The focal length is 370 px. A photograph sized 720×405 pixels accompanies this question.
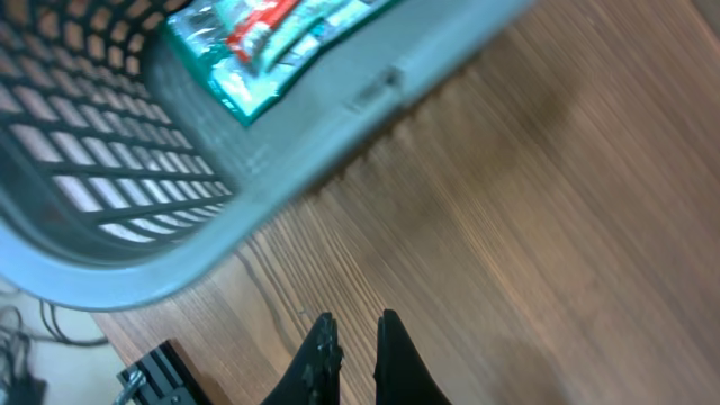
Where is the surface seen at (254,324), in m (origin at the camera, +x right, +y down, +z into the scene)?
(-0.124, 0.142, 0.426)

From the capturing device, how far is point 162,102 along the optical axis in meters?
0.399

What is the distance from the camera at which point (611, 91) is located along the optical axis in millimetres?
435

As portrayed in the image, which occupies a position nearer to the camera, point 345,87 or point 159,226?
point 159,226

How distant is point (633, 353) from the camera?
423mm

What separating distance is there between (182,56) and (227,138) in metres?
0.099

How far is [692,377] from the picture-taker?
422 millimetres

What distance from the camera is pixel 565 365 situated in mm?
423

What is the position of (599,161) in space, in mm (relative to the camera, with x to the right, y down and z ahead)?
(284, -50, 432)

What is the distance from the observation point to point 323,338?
0.080 metres

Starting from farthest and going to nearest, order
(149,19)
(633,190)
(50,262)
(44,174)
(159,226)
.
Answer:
(633,190), (149,19), (159,226), (44,174), (50,262)

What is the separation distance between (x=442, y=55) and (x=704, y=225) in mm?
466

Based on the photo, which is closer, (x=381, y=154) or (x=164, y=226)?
(x=164, y=226)

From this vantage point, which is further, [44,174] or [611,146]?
[611,146]

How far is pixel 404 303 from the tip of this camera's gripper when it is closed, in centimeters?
34.4

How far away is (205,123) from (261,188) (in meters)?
0.301

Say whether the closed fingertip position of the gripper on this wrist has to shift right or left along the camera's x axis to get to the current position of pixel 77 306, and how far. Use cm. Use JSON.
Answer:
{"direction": "left", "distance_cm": 11.4}

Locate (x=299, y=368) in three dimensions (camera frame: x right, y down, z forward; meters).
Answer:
(-0.011, 0.031, 0.068)

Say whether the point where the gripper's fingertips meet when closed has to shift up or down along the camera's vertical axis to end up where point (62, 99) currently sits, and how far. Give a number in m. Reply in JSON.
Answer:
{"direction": "up", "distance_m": 0.104}

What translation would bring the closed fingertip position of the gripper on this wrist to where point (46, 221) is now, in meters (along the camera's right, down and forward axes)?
(-0.142, -0.025, 0.069)

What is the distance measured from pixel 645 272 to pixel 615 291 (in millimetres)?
42

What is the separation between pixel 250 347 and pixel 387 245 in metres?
0.199

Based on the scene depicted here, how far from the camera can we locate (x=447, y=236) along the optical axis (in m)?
0.428

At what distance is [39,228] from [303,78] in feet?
0.965

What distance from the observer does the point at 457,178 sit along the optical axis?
1.411 feet

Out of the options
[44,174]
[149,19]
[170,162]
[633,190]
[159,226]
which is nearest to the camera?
[44,174]

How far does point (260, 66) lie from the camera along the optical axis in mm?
380
